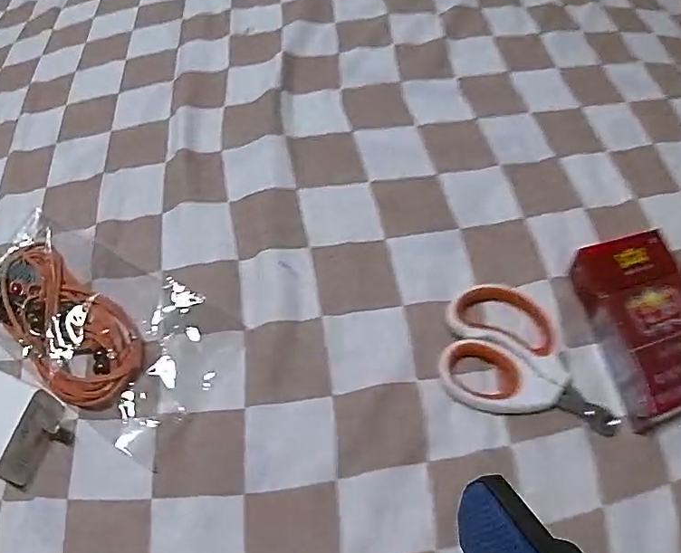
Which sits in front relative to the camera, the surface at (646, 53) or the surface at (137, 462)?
surface at (137, 462)
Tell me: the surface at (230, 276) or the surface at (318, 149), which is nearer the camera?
surface at (230, 276)
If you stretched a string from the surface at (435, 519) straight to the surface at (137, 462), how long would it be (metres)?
0.124
